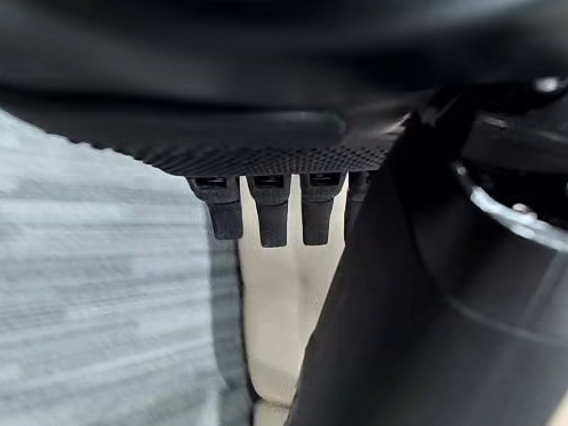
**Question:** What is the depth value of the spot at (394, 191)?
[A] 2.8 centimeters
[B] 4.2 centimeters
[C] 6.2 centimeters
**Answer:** C

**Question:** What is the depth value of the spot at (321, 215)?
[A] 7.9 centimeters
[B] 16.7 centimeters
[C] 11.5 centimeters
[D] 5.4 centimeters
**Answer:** B

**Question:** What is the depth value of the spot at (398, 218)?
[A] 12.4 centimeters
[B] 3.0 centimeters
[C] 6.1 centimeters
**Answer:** C

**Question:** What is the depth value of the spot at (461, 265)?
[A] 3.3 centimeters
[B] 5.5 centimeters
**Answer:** B

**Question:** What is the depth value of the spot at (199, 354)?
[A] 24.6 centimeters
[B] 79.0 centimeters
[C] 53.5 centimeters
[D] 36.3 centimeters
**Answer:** B

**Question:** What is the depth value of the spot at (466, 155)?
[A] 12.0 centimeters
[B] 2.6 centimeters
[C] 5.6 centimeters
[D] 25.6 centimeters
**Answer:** C

